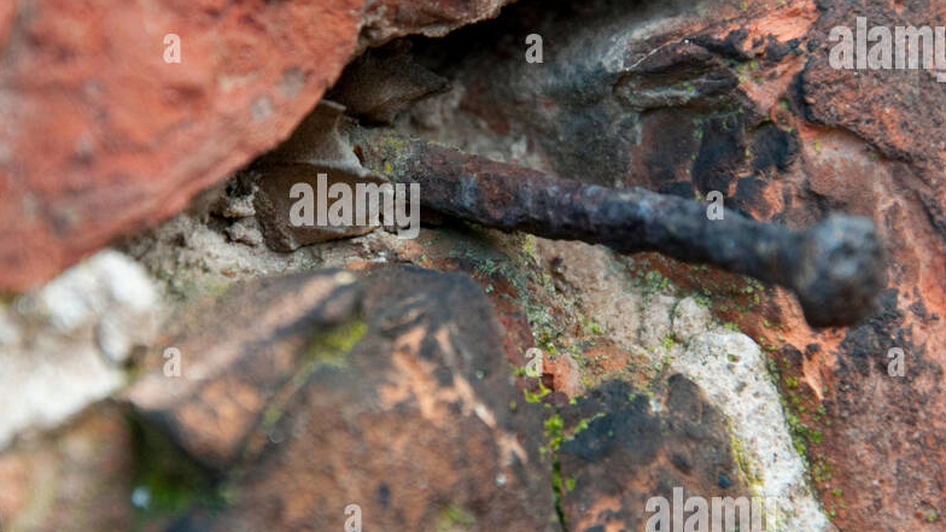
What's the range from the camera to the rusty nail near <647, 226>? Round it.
5 inches
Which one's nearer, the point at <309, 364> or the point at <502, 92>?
The point at <309, 364>
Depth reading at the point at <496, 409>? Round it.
5 inches
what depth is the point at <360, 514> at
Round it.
5 inches
